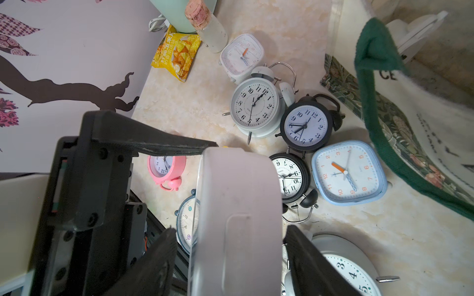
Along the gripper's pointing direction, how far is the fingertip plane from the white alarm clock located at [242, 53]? 36.3 cm
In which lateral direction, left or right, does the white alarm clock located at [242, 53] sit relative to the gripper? Right
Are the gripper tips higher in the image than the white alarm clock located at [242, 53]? No
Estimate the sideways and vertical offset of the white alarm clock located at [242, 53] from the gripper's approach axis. 2.3 cm right, 8.7 cm up
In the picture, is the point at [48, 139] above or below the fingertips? Above
